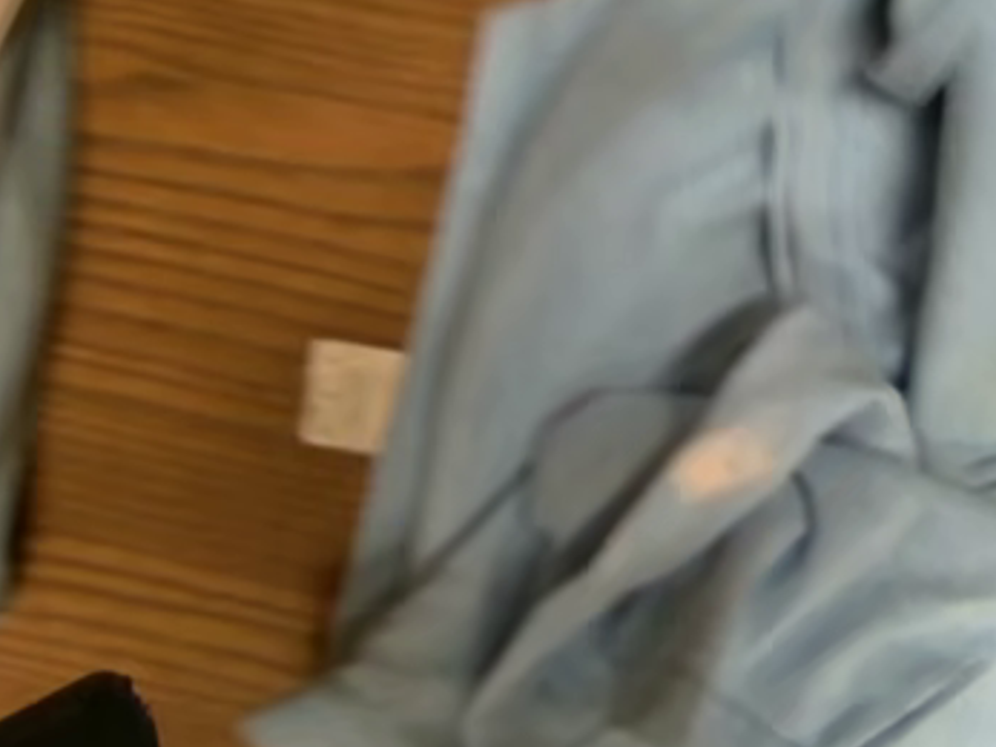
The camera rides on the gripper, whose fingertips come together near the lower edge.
Tell me whether the small white tag near x=348, y=383 is left or right of the end effector. Reply in plain English. Easy: left.
Approach-axis distance from fingertips to the small white tag near x=348, y=383, please. Reply in plain English. 14.1 cm in the pointing direction.
